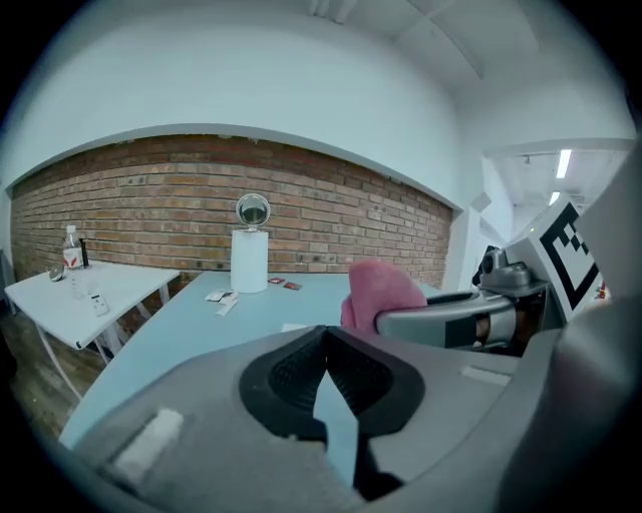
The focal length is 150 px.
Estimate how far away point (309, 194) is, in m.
0.769
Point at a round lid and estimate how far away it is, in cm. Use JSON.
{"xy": [253, 210], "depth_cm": 55.2}
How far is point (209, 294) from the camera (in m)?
0.424
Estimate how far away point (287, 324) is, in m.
0.351
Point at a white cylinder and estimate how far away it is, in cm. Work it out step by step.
Pixel: (247, 263)
Edge pixels: (232, 262), (267, 262)
Span in pixels = 267 - 232 = 35 px
Physical span ≈ 12.2 cm
Depth = focal length × physical span / span in pixels = 150 × 12.2 / 35 = 52.3 cm
